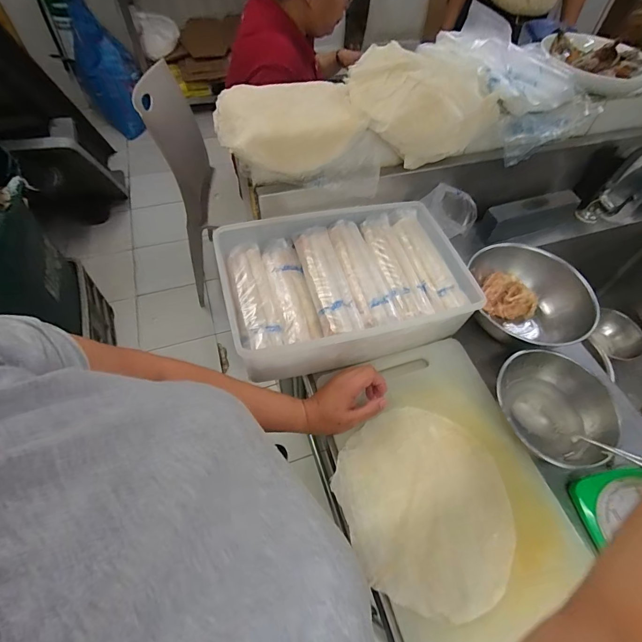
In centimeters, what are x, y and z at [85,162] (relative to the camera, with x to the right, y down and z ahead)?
(-105.1, -71.5, 169.8)

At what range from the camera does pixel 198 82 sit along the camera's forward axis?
2406 mm

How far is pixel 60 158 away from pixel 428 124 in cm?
172.3

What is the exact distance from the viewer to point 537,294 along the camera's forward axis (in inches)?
25.95

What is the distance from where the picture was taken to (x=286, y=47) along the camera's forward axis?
3.268 ft

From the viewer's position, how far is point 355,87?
0.592 meters

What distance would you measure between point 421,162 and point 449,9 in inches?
64.22

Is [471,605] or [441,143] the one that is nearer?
[471,605]

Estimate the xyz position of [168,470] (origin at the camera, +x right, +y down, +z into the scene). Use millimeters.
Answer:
(-89, 88, 228)

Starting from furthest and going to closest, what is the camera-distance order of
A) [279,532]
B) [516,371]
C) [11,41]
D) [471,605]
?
[11,41], [516,371], [471,605], [279,532]

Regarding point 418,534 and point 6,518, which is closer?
point 6,518

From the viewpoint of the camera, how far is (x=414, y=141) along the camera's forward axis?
57.1 centimetres

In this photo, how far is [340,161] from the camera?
1.923ft

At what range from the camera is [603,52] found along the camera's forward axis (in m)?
0.638

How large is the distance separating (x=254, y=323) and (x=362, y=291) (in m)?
0.173

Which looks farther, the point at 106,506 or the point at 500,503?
the point at 500,503

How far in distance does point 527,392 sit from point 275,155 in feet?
1.775

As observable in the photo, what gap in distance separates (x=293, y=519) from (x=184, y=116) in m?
1.368

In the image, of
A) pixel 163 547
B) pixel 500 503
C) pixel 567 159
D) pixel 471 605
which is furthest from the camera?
pixel 567 159

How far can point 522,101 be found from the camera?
0.586 metres

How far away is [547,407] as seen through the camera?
21.64 inches

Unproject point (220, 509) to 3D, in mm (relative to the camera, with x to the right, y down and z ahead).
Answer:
(-57, 108, 222)

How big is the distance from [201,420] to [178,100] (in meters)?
1.315
